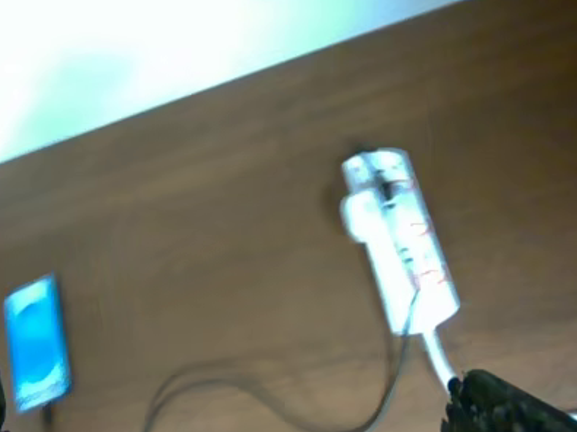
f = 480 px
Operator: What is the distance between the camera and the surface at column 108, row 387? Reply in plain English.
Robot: The surface at column 108, row 387 sits about 54.5 cm away.
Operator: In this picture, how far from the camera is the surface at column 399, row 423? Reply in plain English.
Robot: 48.4 cm, roughly.
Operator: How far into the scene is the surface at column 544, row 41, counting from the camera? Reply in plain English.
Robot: Looks like 62.0 cm.
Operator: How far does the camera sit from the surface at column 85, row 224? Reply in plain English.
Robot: 64.0 cm from the camera.
